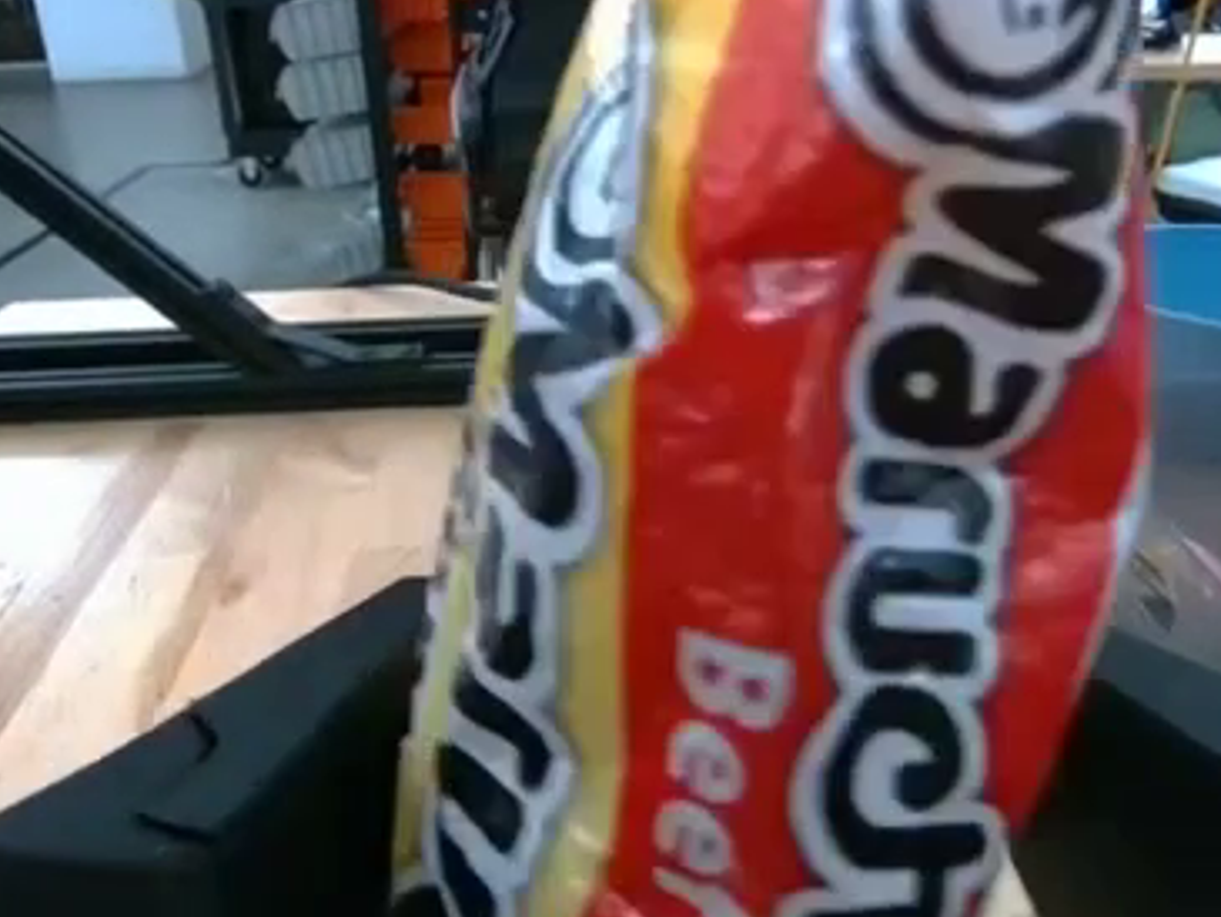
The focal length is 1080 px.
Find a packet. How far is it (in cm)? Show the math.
Location: (854, 396)
Opposite edges: (481, 374), (1143, 491)
Span in pixels = √((1143 − 481)² + (491 − 374)²) = 672 px
Real span ≈ 4.2 cm
Distance = focal length × real span / span in pixels = 1080 × 4.2 / 672 = 6.8 cm
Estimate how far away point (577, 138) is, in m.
0.069
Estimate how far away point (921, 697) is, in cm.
6.4
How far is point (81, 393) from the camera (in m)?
0.527
